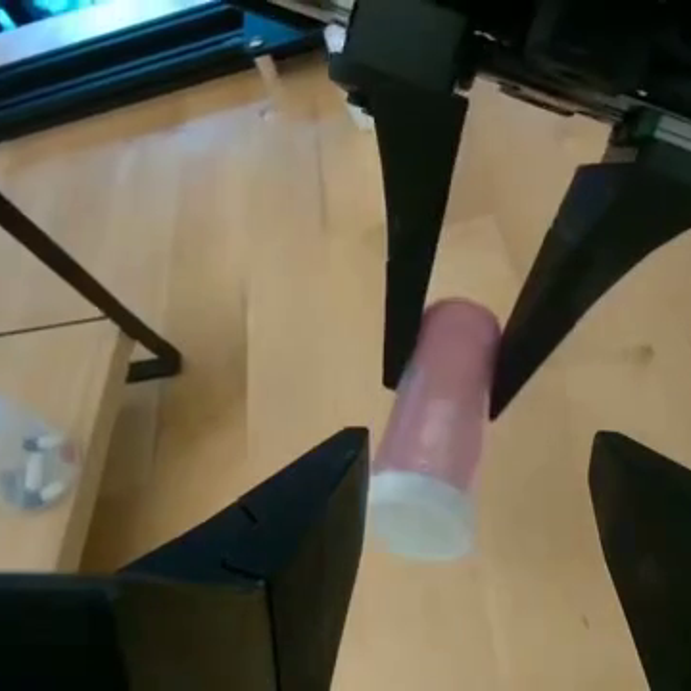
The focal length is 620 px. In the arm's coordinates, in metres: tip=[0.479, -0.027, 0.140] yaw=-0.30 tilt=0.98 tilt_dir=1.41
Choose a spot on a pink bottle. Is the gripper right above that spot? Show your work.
Pink bottle: at (423, 524)
Going straight down, the gripper lands at: (535, 629)
Gap right in the image ≈ -0.016 m
Gap up in the image ≈ -0.004 m
Image right, in the arm's axes = (cos(yaw), sin(yaw)) = (cos(-0.30), sin(-0.30)) = (0.955, -0.296)
Image up, in the arm's axes = (-sin(yaw), cos(yaw)) = (0.296, 0.955)
Move = gap right × image right + gap up × image up = -0.016 × (0.955, -0.296) + (-0.004) × (0.296, 0.955) = (-0.016, 0.001) m
New position = tip + move = (0.479, -0.027) + (-0.016, 0.001) = (0.463, -0.026) m
Distance to move = √((-0.016)² + 0.001²) = 0.016 m
Lined up (within 0.02 m)? 0.016 < 0.02, so yes
